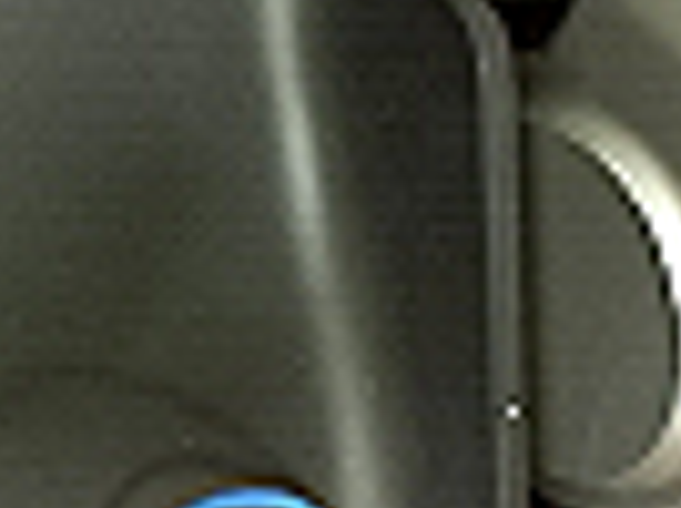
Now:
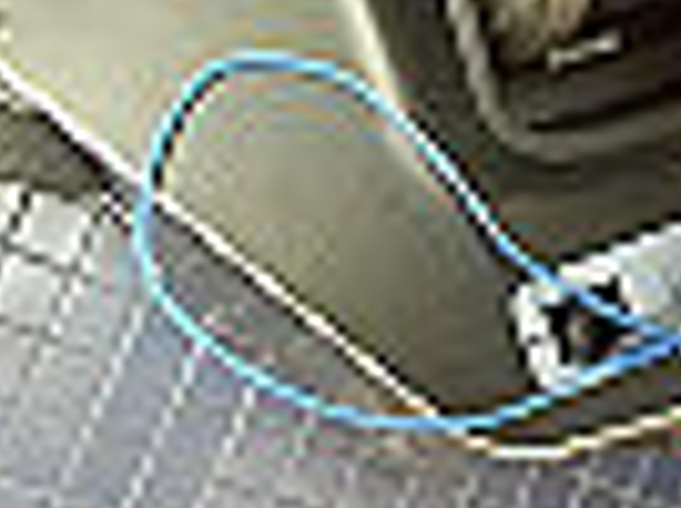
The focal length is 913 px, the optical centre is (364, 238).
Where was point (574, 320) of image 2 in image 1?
out of view
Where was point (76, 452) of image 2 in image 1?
out of view
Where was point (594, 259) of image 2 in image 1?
out of view
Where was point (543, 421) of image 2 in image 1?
out of view
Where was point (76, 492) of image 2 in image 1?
out of view
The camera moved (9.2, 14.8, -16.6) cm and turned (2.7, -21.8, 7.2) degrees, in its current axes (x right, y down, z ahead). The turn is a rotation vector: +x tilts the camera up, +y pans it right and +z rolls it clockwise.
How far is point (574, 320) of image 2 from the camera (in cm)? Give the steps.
Match in image 1: out of view, so can't triangulate
Estimated depth ≈ 40.6 cm
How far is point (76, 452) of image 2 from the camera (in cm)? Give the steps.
Match in image 1: out of view, so can't triangulate
Estimated depth ≈ 67.9 cm
